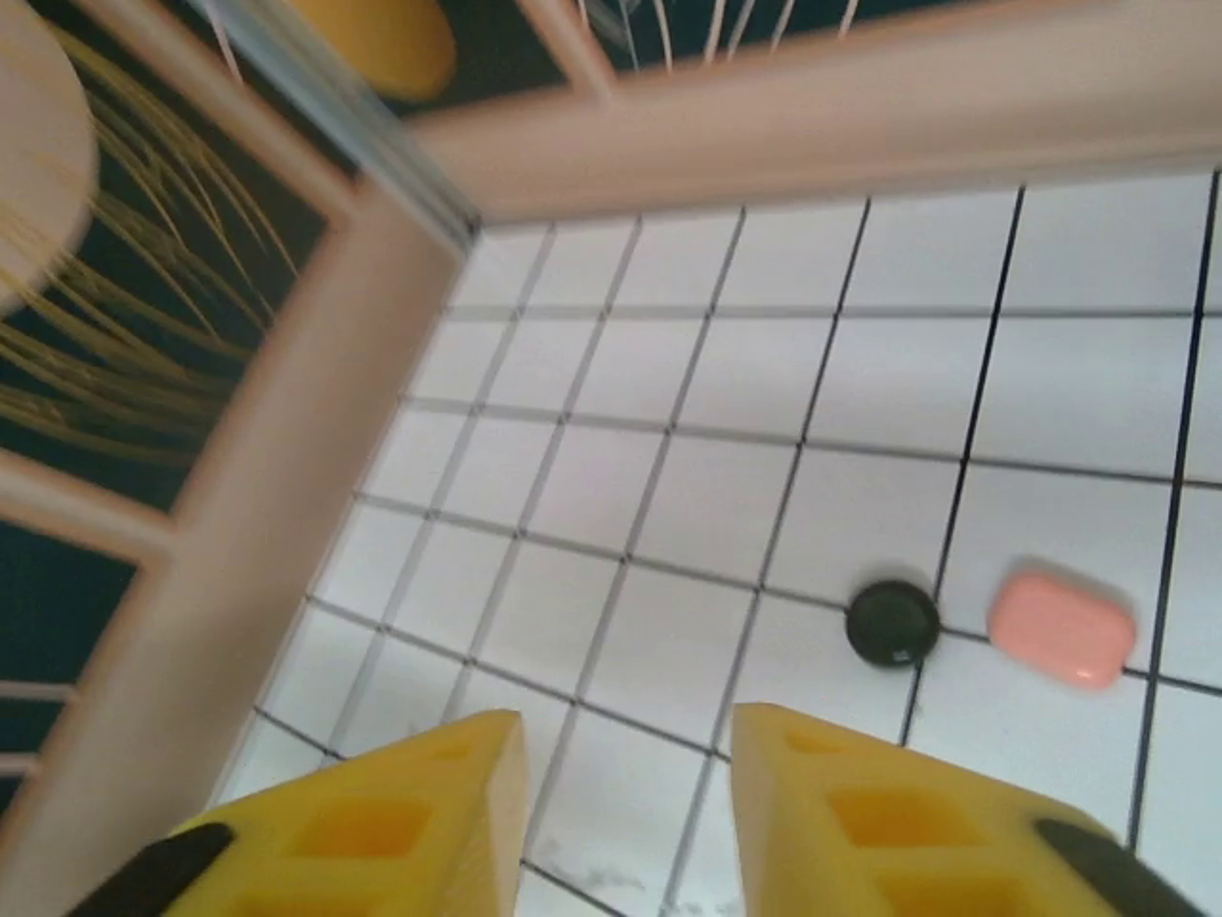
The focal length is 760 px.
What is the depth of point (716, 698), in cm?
44.7
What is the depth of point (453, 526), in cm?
61.8
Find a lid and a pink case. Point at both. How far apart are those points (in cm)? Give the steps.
Lid: at (892, 625), depth: about 39.6 cm
Pink case: at (1054, 625), depth: about 35.8 cm
Gap in the image plane: about 6.5 cm
Depth gap = 39.6 - 35.8 = 3.8 cm
Distance = sqrt(gap in the image plane^2 + depth gap^2) = sqrt(6.5^2 + 3.8^2) = 7.5 cm
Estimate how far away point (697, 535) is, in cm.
50.0
